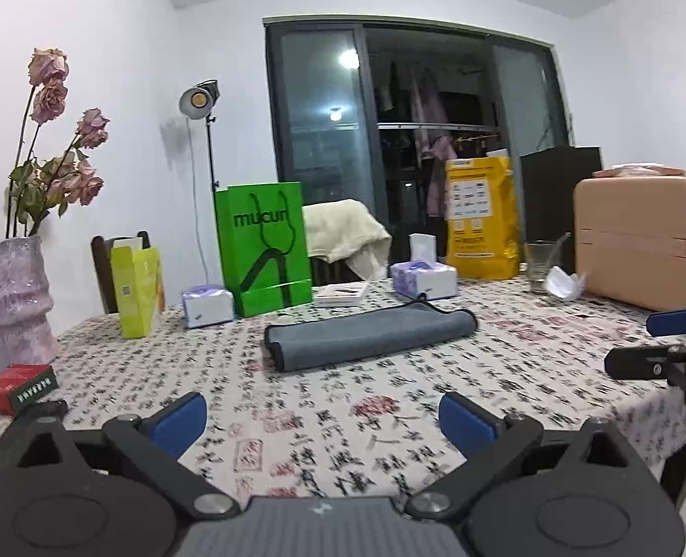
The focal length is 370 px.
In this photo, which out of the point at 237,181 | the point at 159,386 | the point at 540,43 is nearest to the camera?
the point at 159,386

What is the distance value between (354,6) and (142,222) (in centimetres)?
200.1

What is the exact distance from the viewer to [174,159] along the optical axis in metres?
1.840

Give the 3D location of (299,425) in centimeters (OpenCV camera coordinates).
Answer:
(-3.9, 13.4, 32.1)

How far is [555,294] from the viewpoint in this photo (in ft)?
1.979

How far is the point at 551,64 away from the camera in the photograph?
237.7cm

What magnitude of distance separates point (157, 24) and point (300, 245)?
1.784 metres

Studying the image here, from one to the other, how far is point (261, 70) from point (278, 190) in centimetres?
173.5

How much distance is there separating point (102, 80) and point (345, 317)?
1.210 metres

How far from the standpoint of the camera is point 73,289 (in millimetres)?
812

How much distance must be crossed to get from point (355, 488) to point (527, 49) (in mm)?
3335

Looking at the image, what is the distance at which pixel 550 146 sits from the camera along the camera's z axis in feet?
8.275

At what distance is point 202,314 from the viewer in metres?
0.682

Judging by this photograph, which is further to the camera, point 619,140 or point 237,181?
point 619,140

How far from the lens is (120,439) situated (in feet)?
0.236

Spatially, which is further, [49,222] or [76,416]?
[49,222]

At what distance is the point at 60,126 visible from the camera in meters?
0.746

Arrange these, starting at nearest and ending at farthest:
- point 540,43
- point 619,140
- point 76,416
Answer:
point 76,416 < point 540,43 < point 619,140

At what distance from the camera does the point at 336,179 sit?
7.789 ft

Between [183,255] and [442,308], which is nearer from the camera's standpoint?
[442,308]

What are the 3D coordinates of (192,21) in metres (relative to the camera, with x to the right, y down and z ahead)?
(-0.948, -1.715, 1.865)

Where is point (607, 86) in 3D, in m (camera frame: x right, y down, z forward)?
(2.421, -1.793, 2.415)

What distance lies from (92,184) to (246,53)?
77.00 inches
